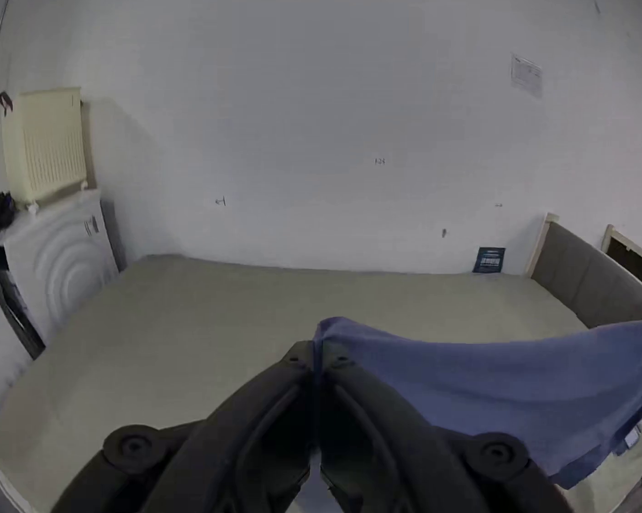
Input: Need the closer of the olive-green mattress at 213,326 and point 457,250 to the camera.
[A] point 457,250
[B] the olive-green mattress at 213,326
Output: [B] the olive-green mattress at 213,326
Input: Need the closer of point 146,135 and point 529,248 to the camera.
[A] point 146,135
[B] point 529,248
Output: [A] point 146,135
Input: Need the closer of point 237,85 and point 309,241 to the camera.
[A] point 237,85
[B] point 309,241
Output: [A] point 237,85
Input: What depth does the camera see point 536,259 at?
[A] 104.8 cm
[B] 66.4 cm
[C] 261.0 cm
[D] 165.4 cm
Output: [A] 104.8 cm
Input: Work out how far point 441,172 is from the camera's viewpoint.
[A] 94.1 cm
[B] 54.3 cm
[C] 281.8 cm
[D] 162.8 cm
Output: [A] 94.1 cm
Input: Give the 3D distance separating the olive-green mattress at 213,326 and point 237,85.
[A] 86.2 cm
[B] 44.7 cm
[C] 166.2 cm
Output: [A] 86.2 cm
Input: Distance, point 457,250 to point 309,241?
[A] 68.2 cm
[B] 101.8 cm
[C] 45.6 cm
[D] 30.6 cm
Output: [A] 68.2 cm
